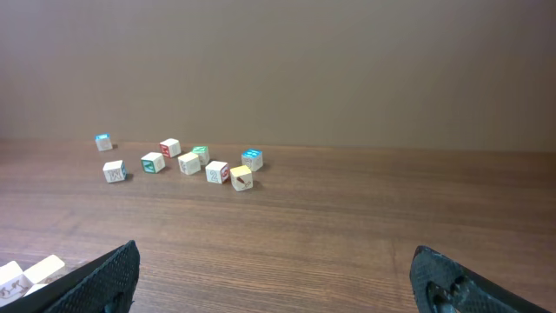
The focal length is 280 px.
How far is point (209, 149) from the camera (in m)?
0.644
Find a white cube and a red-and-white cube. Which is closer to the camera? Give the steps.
White cube: at (217, 169), depth ≈ 49.3 cm
Red-and-white cube: at (170, 149), depth ≈ 60.6 cm
Compare the depths: 49.3 < 60.6
Closer to the camera: white cube
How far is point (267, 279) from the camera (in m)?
0.313
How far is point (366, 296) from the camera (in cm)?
28.8
